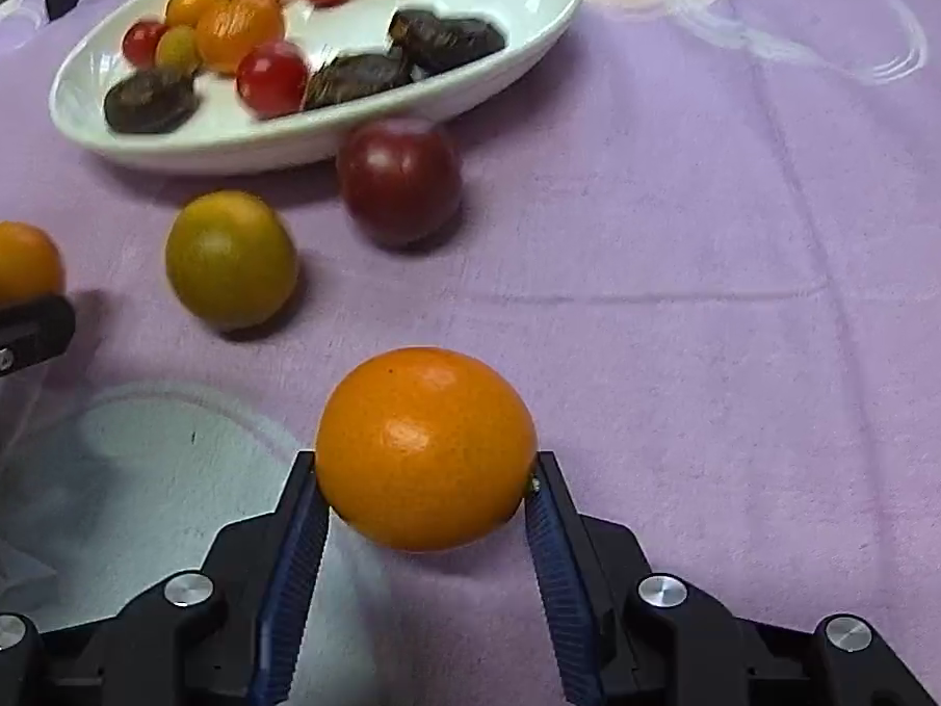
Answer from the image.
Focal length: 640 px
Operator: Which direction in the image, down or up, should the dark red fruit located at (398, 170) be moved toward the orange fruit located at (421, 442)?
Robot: down
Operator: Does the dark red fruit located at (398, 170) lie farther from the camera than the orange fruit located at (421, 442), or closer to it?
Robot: farther
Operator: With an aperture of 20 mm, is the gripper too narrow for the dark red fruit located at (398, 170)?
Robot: yes
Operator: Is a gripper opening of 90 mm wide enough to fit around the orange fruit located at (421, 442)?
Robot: yes
